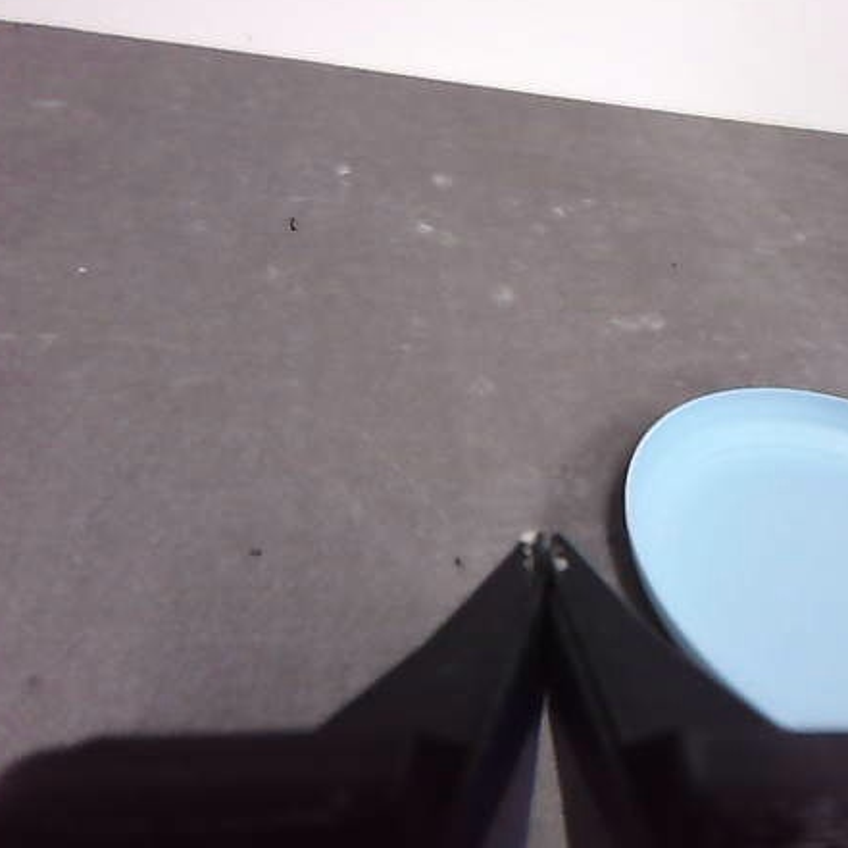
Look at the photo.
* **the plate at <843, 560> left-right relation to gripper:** right
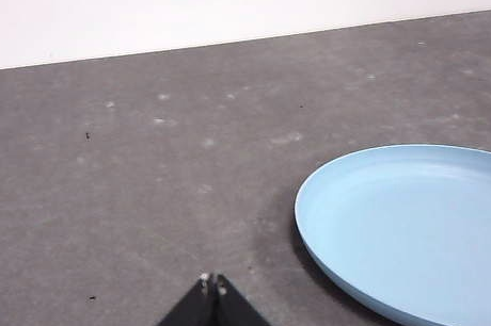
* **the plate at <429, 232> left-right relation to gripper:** right
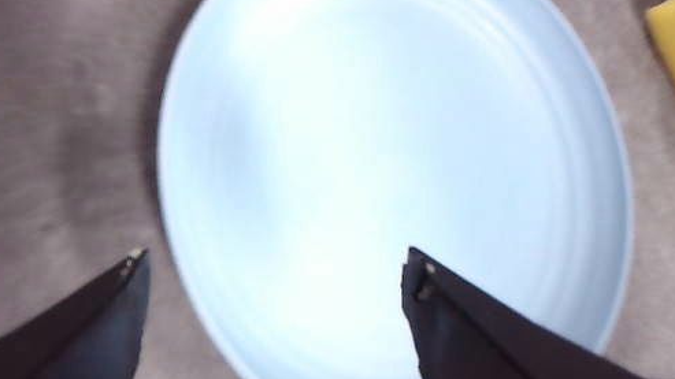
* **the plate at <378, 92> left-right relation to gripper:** right
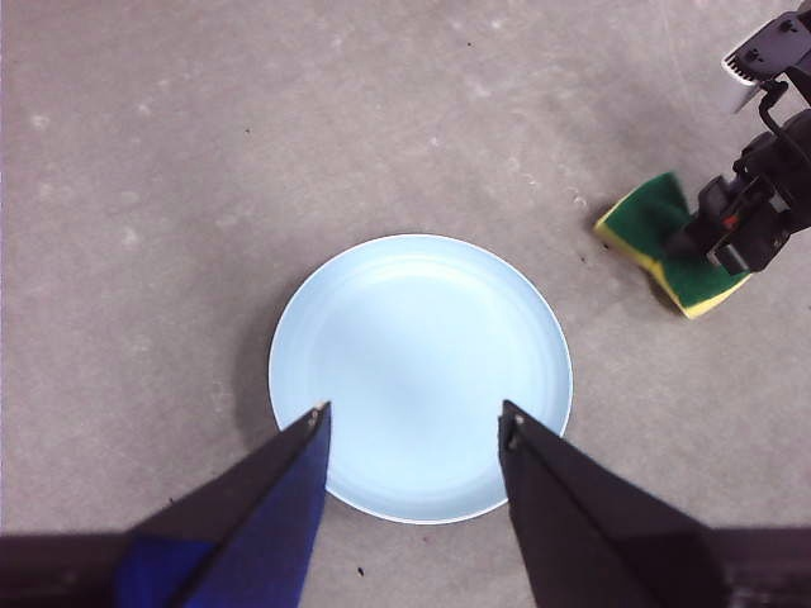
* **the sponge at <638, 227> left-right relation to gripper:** right
